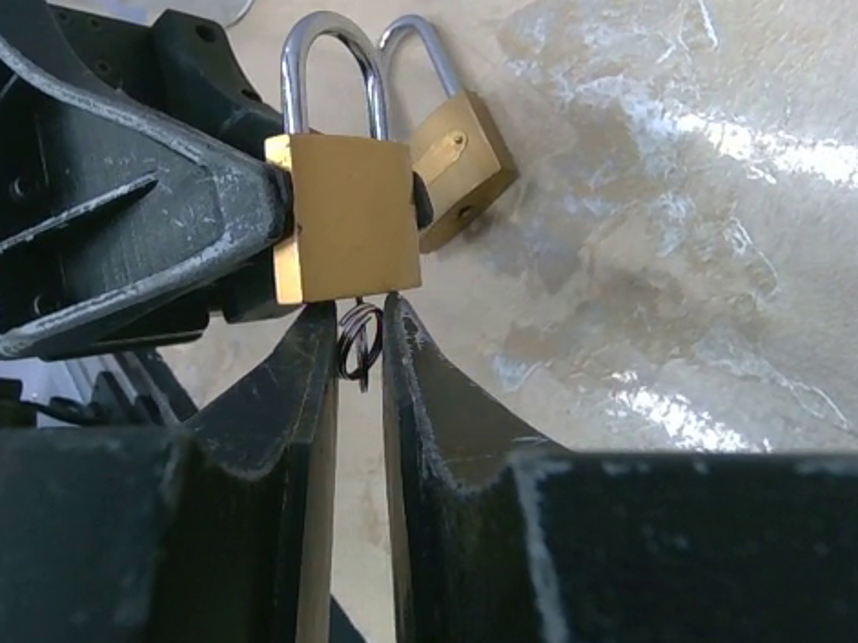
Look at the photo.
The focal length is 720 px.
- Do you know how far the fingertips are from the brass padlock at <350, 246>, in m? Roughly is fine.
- 0.02 m
